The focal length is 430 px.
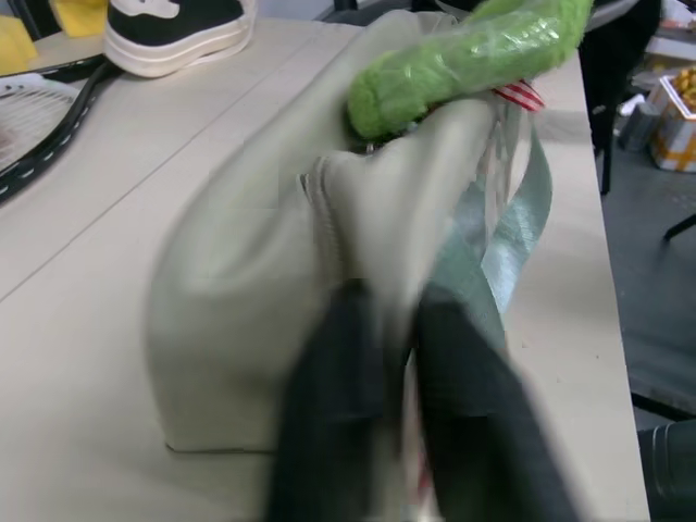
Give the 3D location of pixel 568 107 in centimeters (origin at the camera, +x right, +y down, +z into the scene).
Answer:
(25.1, -17.9, 48.5)

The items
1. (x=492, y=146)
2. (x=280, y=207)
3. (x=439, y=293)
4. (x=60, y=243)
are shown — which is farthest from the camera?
(x=60, y=243)

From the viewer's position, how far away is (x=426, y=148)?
0.117 meters

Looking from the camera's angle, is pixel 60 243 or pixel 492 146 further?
pixel 60 243

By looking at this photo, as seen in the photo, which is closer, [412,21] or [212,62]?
[412,21]

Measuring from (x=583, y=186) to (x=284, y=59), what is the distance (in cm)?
40.9

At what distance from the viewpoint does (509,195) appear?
0.632 ft

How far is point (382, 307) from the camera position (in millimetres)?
85

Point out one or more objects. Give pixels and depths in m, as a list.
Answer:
- keychain (468,60): 0.125 m

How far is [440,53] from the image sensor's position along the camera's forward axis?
0.126 m

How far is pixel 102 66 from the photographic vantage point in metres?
0.488

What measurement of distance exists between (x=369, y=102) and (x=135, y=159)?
1.078ft

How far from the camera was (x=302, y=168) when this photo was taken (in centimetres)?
12.8

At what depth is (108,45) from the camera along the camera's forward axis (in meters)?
0.487

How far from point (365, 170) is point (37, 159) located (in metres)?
0.372

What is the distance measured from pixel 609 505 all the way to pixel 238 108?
0.456 meters

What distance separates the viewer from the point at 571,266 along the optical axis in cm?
29.4

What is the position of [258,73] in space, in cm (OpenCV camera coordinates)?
(-11.2, -23.9, 53.5)
